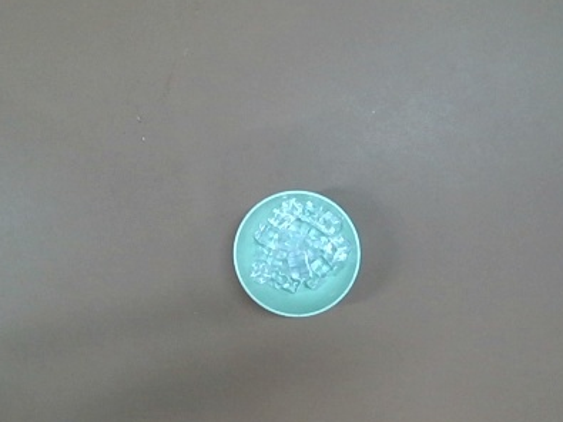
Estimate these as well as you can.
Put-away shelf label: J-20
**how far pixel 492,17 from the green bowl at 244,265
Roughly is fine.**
Pixel 492,17 and the green bowl at 244,265 sit about 38 cm from each other.

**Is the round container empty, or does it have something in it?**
It has a pile of clear, glassy pieces in it.

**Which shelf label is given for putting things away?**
The shelf label is J-20.

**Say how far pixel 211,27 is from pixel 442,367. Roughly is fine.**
Straight-line distance, pixel 211,27 to pixel 442,367: 47 cm.

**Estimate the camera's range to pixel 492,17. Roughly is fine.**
Relative to the camera, pixel 492,17 sits at a depth of 61 cm.

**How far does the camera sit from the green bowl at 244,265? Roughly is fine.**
The distance between the lens and the green bowl at 244,265 is 60 cm.

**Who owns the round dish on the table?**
Can't tell from the photo.

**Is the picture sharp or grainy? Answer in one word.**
Grainy

